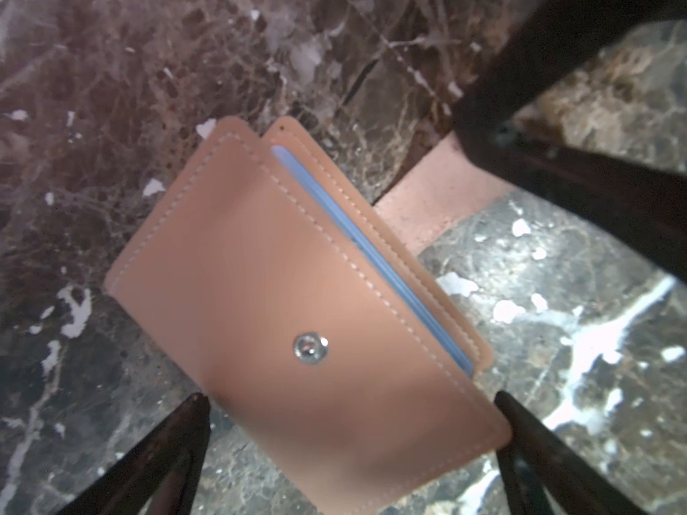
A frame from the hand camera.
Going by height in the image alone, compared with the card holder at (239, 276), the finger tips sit lower.
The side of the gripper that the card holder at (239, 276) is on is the left.
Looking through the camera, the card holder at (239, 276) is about 3 in away.
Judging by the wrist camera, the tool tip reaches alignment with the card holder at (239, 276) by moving up.
